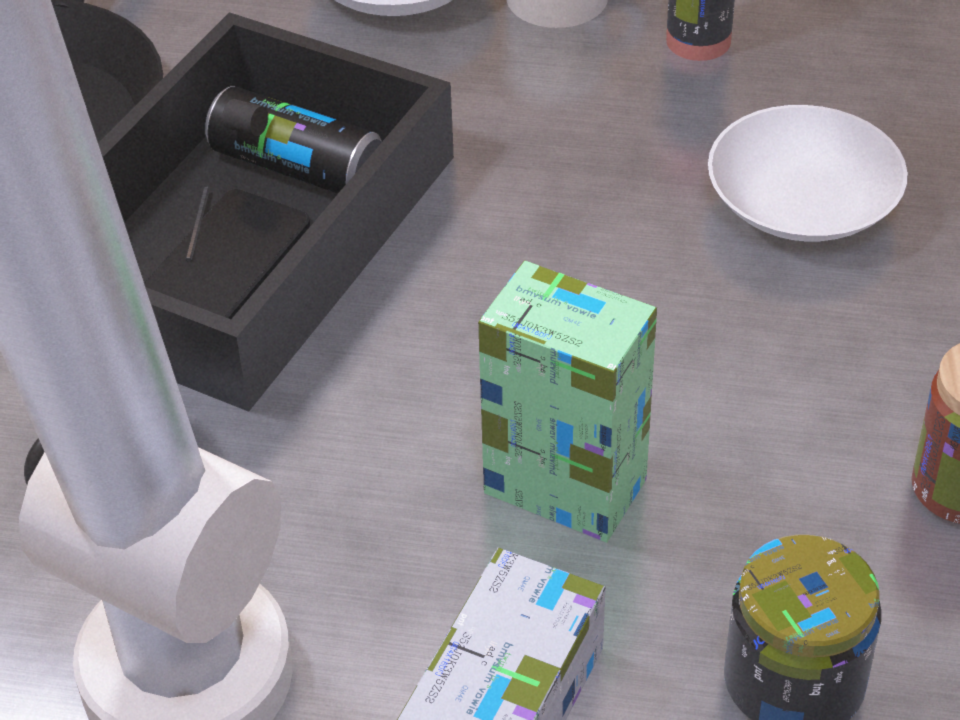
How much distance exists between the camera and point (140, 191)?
1491mm

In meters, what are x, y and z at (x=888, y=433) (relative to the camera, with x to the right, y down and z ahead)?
(0.278, 0.050, 1.326)

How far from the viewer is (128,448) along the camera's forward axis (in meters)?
0.977

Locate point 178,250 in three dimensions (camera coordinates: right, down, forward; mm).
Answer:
(-225, -82, 1450)

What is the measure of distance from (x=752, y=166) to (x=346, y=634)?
20.42 inches

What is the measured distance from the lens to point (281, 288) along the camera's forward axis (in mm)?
1335

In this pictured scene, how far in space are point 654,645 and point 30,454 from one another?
1.362 ft

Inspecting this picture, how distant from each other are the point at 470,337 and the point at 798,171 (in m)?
0.305

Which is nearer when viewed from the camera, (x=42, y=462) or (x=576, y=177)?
(x=42, y=462)

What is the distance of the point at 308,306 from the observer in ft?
4.538

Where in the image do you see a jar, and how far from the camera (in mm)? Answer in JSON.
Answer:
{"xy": [802, 631], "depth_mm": 1101}

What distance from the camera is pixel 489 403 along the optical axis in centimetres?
122.8

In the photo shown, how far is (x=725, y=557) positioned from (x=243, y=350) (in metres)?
0.350

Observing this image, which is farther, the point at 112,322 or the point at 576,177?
the point at 576,177

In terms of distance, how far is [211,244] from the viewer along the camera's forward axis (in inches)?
57.24

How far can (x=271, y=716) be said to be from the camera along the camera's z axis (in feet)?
3.848

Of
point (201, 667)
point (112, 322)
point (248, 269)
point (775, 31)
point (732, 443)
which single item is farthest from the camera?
point (775, 31)

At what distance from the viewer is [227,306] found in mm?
1409

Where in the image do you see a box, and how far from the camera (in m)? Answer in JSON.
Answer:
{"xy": [566, 398], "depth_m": 1.186}
